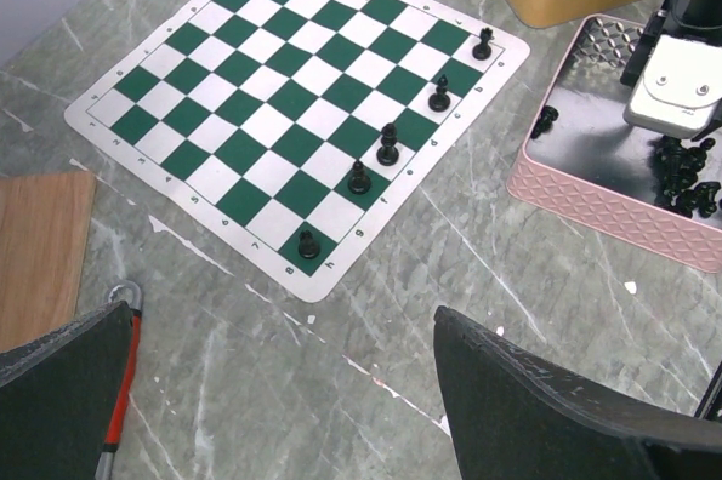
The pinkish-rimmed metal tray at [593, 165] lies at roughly 17.2 in from the camera.
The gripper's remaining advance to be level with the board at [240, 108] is 13.7 in.
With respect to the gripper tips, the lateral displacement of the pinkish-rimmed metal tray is 9.8 in to the right.
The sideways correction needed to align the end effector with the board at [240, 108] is 2.2 in to the left.
